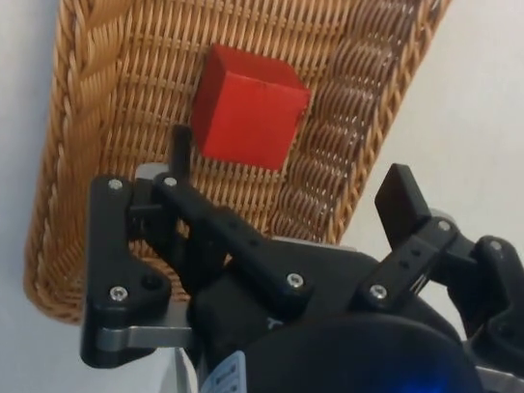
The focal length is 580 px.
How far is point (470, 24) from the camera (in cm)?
37.6
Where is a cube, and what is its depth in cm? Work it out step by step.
Location: (250, 105)
Opposite edges: (235, 162), (263, 57)
Apparent span = √((263 − 235)² + (162 − 57)²) = 109 px
Actual span ≈ 6.3 cm
Depth = focal length × actual span / apparent span = 580 × 6.3 / 109 = 33.5 cm
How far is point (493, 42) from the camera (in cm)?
38.5
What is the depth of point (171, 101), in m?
0.363
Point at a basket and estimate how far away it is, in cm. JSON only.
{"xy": [66, 173], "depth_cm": 33.3}
